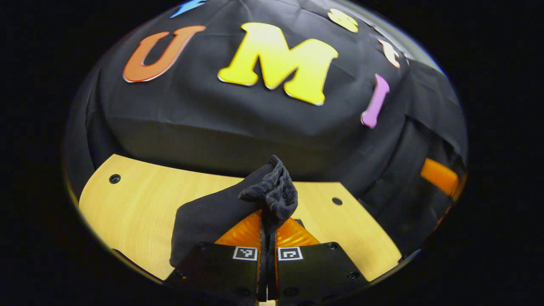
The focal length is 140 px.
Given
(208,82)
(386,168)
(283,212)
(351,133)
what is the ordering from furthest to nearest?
(386,168) > (351,133) > (208,82) > (283,212)

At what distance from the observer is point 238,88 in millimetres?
298

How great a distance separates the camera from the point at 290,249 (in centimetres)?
6.1

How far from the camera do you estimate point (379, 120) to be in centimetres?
43.7

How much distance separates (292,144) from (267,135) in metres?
0.09

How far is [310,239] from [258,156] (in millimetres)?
344

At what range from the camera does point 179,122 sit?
296mm

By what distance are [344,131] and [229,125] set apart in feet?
1.26

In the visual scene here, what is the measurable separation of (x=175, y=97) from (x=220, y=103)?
5.35 inches

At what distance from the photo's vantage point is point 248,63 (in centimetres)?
27.0

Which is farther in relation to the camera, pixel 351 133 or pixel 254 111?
pixel 351 133

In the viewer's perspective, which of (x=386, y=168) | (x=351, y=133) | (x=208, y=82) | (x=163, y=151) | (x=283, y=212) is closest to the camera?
(x=283, y=212)

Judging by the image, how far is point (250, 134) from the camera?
36.3cm

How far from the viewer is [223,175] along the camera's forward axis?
41.7 cm

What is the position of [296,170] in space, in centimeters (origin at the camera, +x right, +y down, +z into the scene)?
(9.5, 6.3, 49.0)

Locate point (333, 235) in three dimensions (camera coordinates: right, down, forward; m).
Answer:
(0.189, 0.273, 0.310)

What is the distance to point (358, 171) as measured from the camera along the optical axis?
57.0cm

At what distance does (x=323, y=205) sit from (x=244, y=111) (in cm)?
45.6

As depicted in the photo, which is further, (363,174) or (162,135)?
(363,174)

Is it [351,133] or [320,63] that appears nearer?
[320,63]

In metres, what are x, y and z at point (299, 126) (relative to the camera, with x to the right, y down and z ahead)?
(0.085, -0.099, 0.385)

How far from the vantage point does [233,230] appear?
3.58 inches

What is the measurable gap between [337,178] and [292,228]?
572 millimetres
